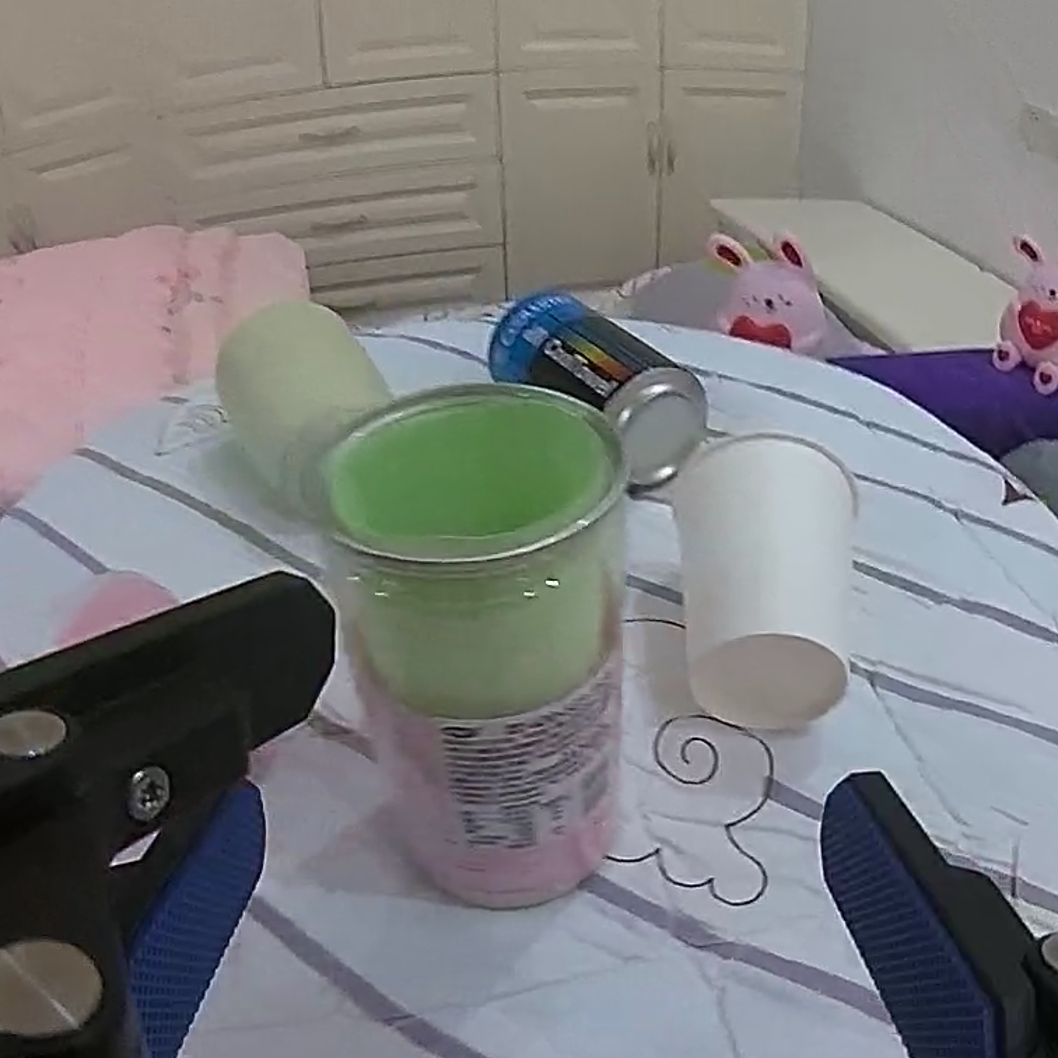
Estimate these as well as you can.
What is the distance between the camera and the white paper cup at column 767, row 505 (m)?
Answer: 0.287 metres
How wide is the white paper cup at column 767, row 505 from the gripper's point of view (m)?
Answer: 0.056 metres
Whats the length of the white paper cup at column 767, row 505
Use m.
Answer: 0.105 metres
